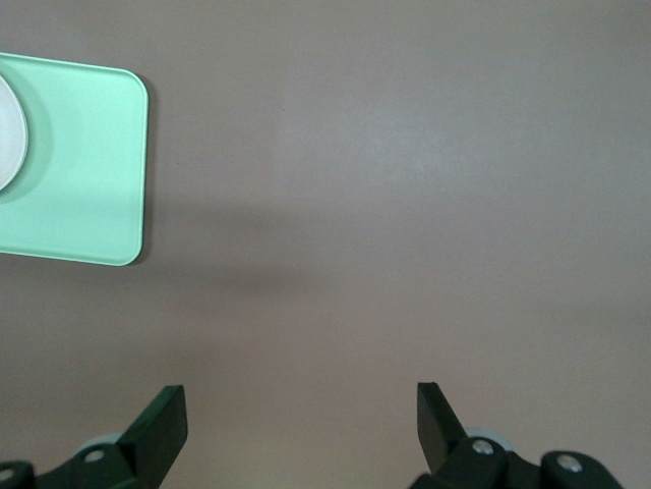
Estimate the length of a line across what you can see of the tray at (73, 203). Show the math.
Real span ≈ 26.8 cm
Edges: (67, 259), (74, 63)
Span in the image = sqrt((74 - 67)^2 + (259 - 63)^2) = 196 px
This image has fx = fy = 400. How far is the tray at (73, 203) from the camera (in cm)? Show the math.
Distance = focal length * real span / span in the image = 400 * 26.8 / 196 = 54.7 cm
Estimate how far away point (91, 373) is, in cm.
59.4
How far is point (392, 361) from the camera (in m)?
0.59
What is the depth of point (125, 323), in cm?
58.1
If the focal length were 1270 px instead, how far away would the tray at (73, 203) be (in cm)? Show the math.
Distance = focal length * real span / span in the image = 1270 * 26.8 / 196 = 173.7 cm
